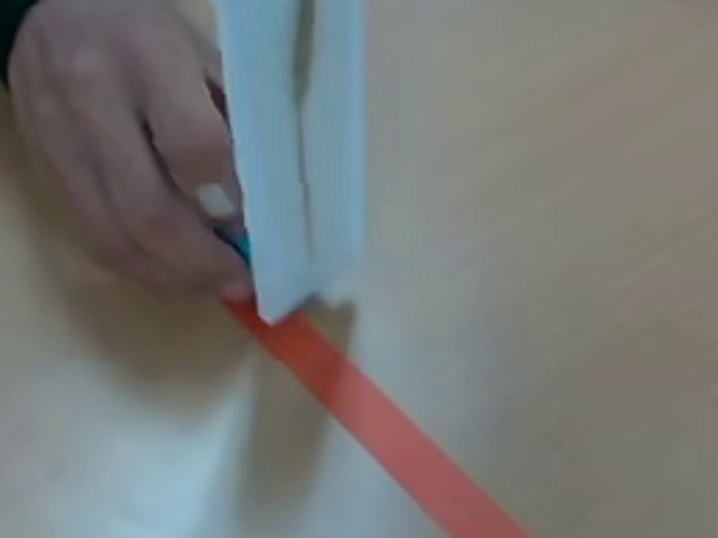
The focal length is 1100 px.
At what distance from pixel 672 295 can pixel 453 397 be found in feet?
0.321

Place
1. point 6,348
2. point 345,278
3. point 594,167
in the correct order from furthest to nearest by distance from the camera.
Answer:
point 594,167 → point 345,278 → point 6,348

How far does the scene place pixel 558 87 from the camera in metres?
0.482

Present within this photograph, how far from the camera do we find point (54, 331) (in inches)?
14.60

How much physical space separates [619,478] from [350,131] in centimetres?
14.0

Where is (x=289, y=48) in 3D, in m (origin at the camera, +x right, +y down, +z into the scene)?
(-0.020, -0.060, 0.303)

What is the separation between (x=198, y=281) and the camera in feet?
1.246

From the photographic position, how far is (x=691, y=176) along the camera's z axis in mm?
454

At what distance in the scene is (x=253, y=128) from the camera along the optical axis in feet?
1.013

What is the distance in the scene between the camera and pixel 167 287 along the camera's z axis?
38.7 cm

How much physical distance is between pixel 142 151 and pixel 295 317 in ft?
0.258

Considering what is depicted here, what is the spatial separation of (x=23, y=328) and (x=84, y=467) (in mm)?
61

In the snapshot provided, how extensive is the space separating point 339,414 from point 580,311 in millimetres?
100

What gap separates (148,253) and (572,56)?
0.226m

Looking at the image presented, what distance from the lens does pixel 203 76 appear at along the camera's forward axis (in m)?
0.372

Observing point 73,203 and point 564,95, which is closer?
point 73,203

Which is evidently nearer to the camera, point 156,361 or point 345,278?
point 156,361

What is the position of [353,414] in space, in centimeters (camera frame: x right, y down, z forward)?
(-0.2, 4.9, 36.1)

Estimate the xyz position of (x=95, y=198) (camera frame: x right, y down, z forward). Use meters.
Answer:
(-0.091, -0.024, 0.370)

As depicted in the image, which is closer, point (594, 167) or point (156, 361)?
point (156, 361)

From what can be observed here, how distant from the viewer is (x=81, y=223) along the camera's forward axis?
1.251ft

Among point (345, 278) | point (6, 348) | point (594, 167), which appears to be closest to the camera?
point (6, 348)

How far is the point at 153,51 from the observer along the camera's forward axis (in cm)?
36.9
